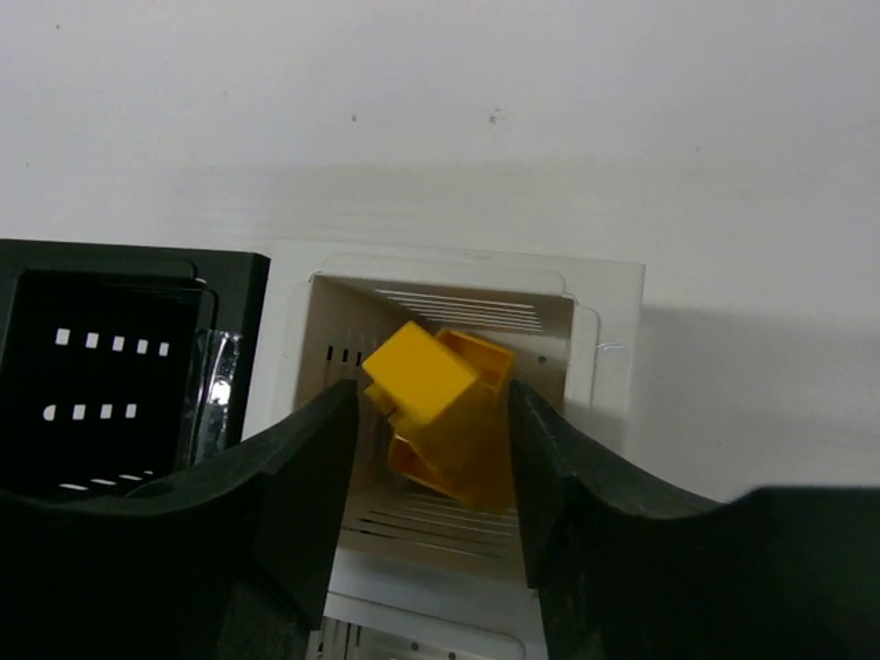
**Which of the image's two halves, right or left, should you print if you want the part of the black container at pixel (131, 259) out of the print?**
right

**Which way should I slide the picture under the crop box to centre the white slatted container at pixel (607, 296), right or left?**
left

